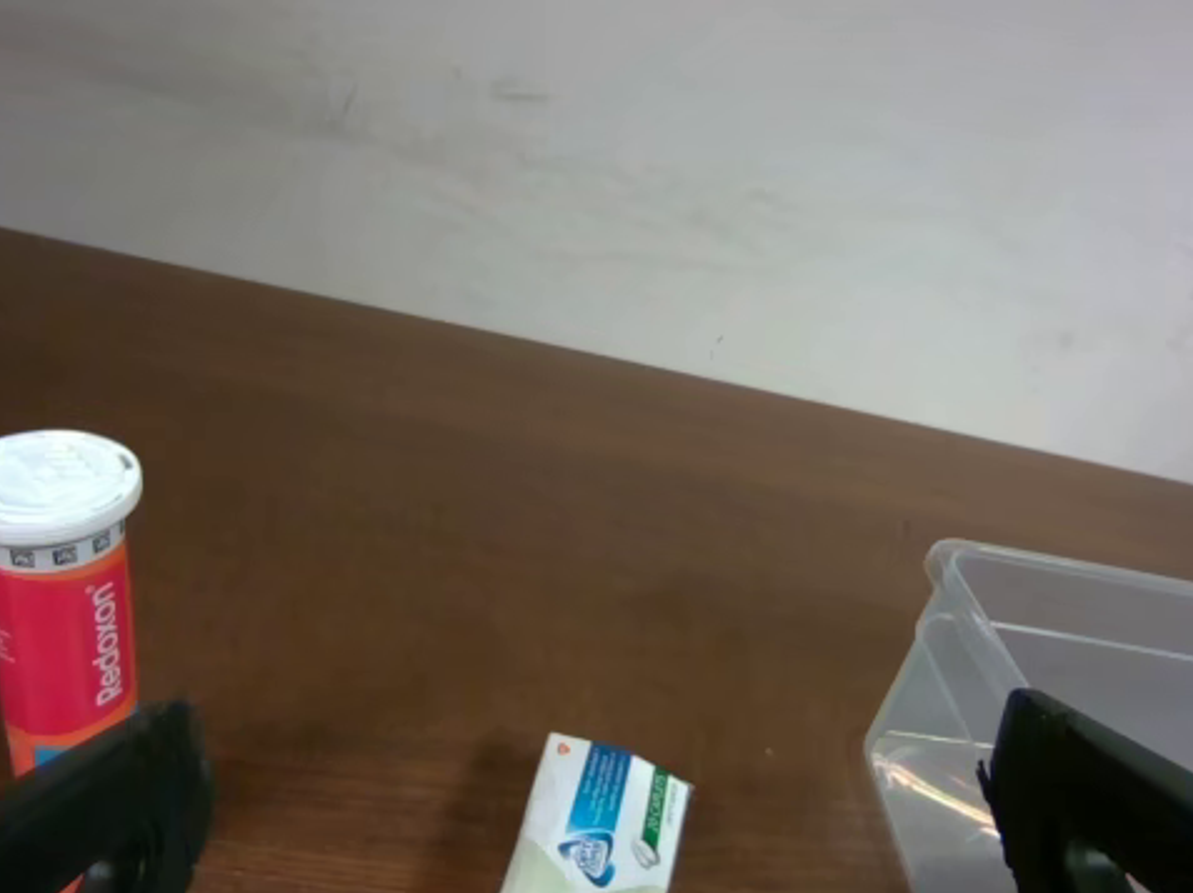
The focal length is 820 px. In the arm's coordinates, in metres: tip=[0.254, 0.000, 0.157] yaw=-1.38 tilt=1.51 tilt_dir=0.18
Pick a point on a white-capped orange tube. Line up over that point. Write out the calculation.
White-capped orange tube: at (51, 601)
Where the gripper would land: below the picture
Offset right in the picture ≈ -0.102 m
Offset up in the picture ≈ 0.059 m
Picture right, in the arm's axes = (cos(yaw), sin(yaw)) = (cos(-1.38), sin(-1.38)) = (0.190, -0.982)
Picture up, in the arm's axes = (-sin(yaw), cos(yaw)) = (0.982, 0.190)
Move = offset right × picture right + offset up × picture up = -0.102 × (0.190, -0.982) + 0.059 × (0.982, 0.190) = (0.039, 0.111) m
Target = tip + move = (0.254, 0.000) + (0.039, 0.111) = (0.293, 0.111) m
Length of the move = √(0.039² + 0.111²) = 0.118 m
Lined up before the move (within 0.02 m)? 0.118 ≥ 0.02, so no
